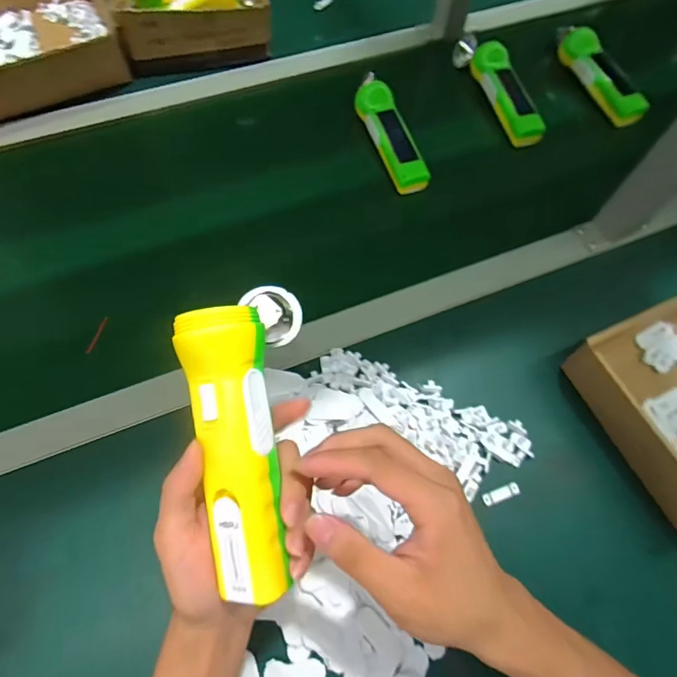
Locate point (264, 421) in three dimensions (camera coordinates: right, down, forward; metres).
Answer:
(-0.043, 0.047, 0.247)

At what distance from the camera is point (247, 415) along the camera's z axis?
0.238 m

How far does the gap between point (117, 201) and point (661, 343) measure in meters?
0.767

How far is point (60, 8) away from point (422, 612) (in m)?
0.937

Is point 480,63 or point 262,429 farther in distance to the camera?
point 480,63

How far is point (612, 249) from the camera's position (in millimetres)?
517

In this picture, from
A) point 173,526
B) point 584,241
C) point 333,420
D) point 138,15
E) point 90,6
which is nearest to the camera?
point 173,526

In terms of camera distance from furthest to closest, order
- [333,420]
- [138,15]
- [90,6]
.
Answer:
[90,6]
[138,15]
[333,420]

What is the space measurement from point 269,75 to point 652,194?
562mm

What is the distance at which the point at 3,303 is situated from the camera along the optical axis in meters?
0.657

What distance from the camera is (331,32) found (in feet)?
2.386

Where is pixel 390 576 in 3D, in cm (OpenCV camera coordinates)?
(2.7, 12.3, 22.4)

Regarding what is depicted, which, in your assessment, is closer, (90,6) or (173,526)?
(173,526)

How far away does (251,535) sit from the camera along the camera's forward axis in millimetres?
234

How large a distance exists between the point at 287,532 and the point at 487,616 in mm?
117

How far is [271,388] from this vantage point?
44.6cm

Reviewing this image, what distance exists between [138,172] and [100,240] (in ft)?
0.403

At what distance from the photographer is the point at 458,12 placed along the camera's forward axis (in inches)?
27.35

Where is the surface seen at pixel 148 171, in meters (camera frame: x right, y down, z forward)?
(-0.300, -0.263, 0.682)

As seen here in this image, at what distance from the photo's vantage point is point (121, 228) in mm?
695

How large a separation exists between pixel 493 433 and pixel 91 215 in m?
0.654

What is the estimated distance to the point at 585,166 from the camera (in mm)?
648
